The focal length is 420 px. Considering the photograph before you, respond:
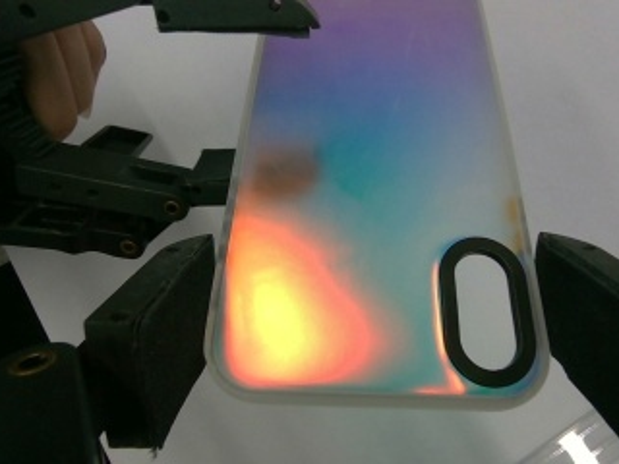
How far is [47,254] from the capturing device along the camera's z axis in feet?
0.915

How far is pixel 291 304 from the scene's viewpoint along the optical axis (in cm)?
7.7

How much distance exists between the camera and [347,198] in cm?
8.5

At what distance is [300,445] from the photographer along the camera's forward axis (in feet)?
0.767

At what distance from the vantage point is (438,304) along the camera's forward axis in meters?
0.075

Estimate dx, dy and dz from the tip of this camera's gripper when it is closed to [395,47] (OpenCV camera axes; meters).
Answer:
(0.007, -0.057, 0.001)

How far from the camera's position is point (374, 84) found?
10.2 centimetres

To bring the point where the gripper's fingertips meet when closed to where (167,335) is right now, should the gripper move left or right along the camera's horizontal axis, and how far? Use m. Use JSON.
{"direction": "left", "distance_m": 0.040}

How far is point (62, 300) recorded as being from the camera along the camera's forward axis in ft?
0.891

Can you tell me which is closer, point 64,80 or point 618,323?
point 618,323

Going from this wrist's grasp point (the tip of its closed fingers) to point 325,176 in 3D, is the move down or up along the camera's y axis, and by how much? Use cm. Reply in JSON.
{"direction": "up", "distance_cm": 1.8}

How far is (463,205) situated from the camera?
83mm

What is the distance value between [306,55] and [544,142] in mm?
193

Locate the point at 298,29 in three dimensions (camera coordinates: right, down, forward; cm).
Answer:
(-0.3, -5.4, 11.3)

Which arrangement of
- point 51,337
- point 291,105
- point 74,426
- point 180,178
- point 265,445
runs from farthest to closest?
point 51,337
point 265,445
point 180,178
point 291,105
point 74,426

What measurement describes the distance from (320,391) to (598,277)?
0.180ft

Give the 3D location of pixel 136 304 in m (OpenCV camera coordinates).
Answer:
(-0.027, 0.011, 0.067)

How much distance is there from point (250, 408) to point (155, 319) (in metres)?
0.193

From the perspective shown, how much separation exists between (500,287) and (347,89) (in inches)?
6.98

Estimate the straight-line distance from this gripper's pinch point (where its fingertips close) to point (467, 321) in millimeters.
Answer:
147

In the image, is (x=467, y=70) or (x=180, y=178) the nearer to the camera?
(x=467, y=70)

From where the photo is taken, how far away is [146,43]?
295mm

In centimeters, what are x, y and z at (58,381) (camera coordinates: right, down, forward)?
(-3.4, 2.0, 5.9)

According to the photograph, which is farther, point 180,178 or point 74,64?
point 74,64

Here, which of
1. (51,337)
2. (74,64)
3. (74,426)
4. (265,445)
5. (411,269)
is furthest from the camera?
(51,337)

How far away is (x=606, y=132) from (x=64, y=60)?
27.6 cm
